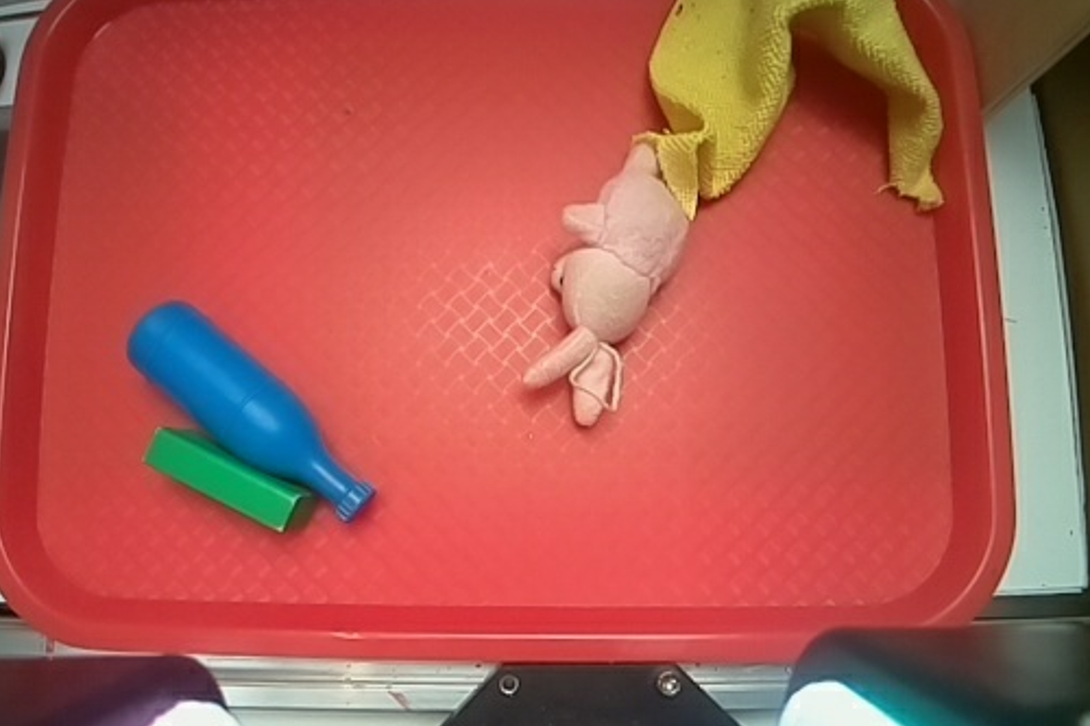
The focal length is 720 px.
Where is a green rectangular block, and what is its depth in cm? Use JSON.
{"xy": [223, 478], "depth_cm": 29.7}
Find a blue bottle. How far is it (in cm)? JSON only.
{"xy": [238, 406], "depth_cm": 29.0}
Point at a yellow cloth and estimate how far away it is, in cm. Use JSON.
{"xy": [781, 62], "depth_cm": 29.7}
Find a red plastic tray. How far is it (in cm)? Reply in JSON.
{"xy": [480, 626], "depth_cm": 29.9}
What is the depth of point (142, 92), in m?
0.338
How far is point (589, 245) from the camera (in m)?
0.298
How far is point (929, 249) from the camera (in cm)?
32.3
